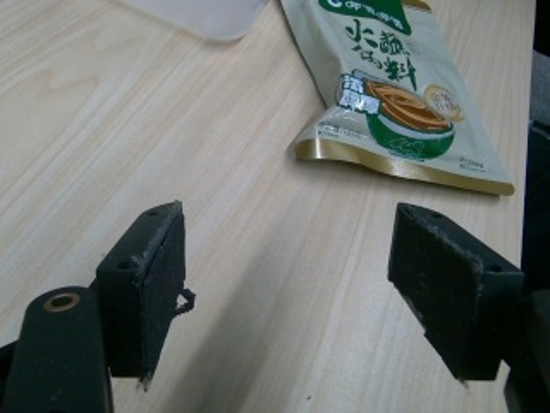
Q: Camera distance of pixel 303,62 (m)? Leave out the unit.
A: 0.230
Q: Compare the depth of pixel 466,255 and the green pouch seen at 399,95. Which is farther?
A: green pouch seen at 399,95
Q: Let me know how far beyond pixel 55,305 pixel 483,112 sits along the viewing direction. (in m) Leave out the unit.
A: 0.182
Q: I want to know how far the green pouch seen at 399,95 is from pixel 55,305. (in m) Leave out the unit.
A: 0.196
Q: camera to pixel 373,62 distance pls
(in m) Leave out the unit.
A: 0.231
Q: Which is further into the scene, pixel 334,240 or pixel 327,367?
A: pixel 334,240
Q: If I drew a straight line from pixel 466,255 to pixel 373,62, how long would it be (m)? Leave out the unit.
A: 0.185
